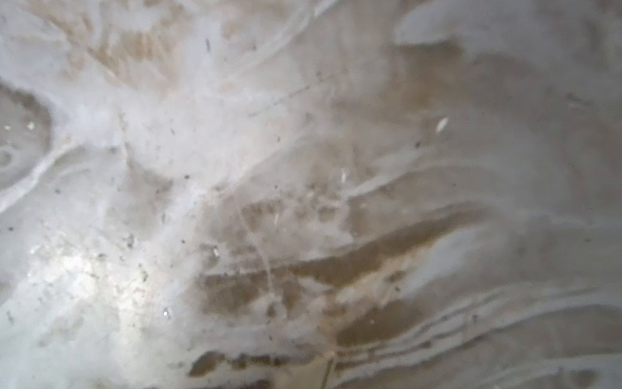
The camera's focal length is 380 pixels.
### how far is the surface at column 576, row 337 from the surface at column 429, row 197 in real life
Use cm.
4.8

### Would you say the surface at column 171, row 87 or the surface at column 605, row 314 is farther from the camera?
surface at column 605, row 314

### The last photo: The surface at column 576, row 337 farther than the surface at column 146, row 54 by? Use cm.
2.2

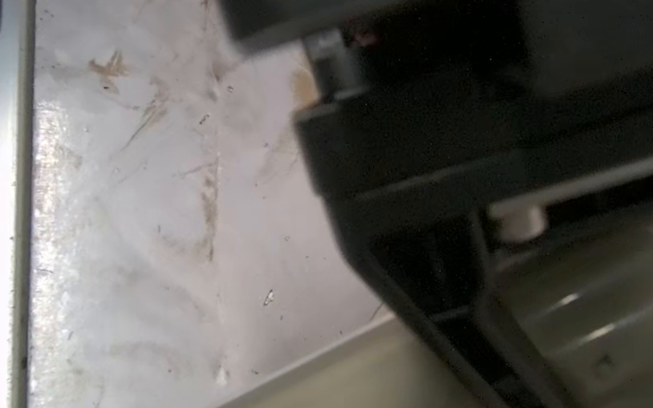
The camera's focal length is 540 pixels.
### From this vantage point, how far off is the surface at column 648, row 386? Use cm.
8.0

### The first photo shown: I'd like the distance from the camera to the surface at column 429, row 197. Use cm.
9.1

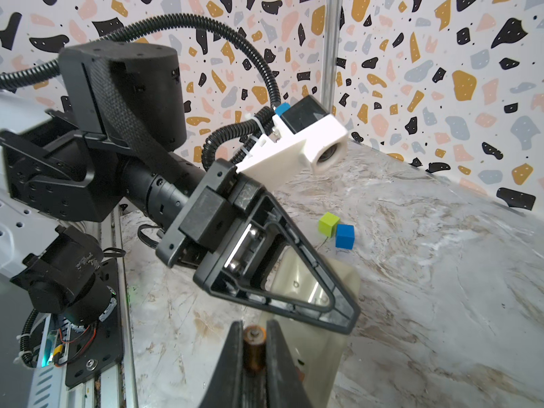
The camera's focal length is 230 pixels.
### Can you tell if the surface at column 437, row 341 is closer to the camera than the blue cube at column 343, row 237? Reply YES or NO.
YES.

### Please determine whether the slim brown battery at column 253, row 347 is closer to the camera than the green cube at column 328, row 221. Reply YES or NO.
YES.

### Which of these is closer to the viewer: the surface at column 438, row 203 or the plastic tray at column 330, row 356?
plastic tray at column 330, row 356

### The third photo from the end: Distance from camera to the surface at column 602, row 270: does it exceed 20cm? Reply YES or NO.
NO.

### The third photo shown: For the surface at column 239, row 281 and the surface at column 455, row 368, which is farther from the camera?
surface at column 455, row 368

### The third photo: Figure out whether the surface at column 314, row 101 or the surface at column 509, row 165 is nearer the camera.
surface at column 314, row 101

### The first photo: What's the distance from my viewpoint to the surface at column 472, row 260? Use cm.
9.5

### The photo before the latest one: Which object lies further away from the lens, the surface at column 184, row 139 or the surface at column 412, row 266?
surface at column 184, row 139

